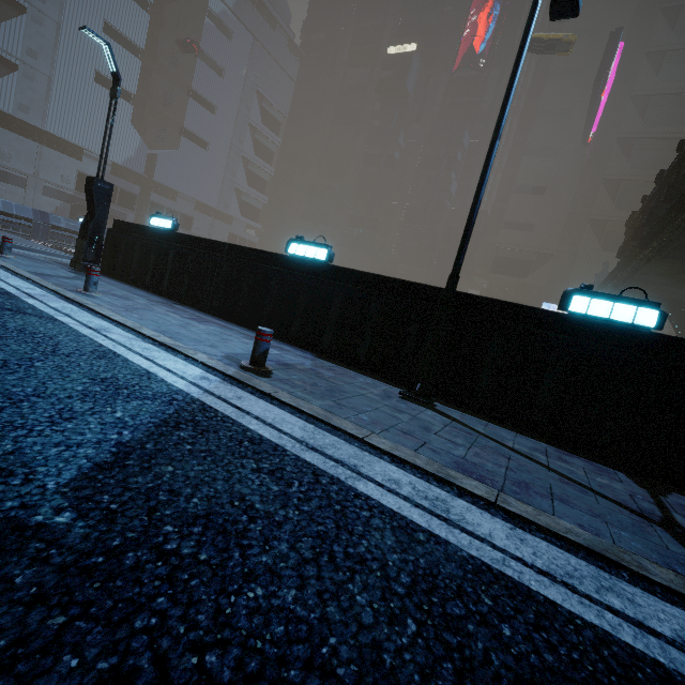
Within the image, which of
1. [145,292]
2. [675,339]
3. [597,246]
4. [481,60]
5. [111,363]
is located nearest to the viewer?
[111,363]

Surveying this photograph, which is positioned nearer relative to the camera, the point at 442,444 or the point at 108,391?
the point at 108,391

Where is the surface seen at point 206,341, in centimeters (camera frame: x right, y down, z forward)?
(-233, -1, 584)

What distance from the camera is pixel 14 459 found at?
1.80 m

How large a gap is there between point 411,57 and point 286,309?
73.5 meters

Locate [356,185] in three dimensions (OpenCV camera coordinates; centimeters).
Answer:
(287, -3116, 6806)

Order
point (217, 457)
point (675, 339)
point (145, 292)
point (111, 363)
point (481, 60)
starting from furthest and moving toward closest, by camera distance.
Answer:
point (481, 60) > point (145, 292) > point (675, 339) > point (111, 363) > point (217, 457)

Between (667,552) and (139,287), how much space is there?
12.7m

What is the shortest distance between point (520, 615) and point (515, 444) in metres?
3.34

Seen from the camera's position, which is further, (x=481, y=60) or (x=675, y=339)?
(x=481, y=60)

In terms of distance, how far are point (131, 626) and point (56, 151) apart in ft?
197

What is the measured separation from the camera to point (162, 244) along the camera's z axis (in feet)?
34.3

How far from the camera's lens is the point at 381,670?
4.06 feet

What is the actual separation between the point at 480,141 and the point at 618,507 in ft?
233

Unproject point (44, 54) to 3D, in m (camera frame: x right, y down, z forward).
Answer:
(-34.54, -33.42, 39.69)

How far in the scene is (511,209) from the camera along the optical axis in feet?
188

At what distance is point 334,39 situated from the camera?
249 feet

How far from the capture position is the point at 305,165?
258ft

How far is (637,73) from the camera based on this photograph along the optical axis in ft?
163

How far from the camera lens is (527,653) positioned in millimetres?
1471

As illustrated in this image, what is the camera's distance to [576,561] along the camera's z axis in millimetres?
2318

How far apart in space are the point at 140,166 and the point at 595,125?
6404 cm

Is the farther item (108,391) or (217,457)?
(108,391)
